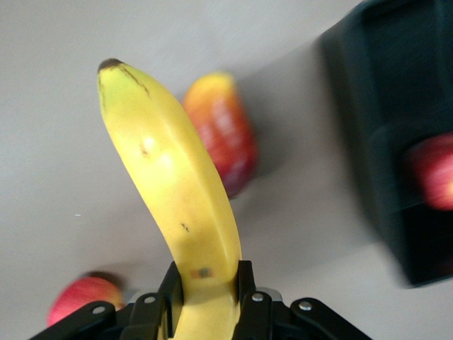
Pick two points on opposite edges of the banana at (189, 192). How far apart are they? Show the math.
Actual size ~ 3.8 cm
Edges: (147, 206), (221, 182)
Size in the image = sqrt((221 - 147)**2 + (206 - 182)**2) = 78 px
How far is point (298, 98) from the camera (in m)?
0.28
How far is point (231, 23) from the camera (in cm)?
25.4
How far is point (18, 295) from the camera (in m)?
0.37
